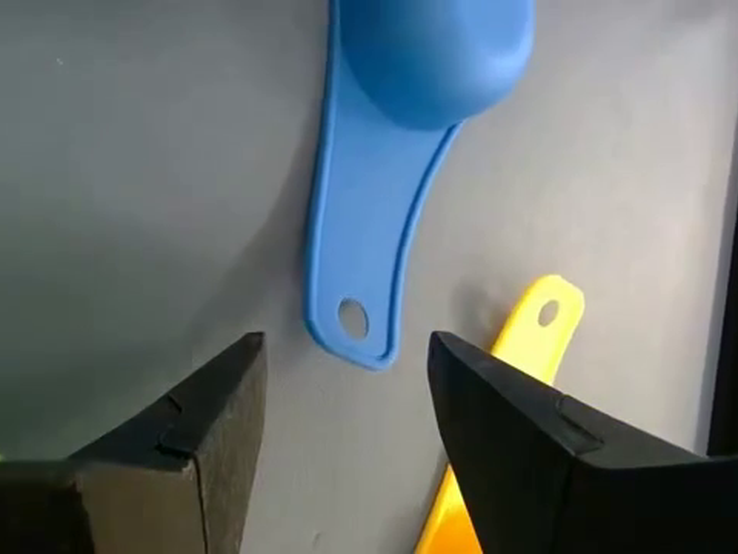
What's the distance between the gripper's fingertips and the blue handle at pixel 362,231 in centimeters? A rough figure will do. about 4 cm
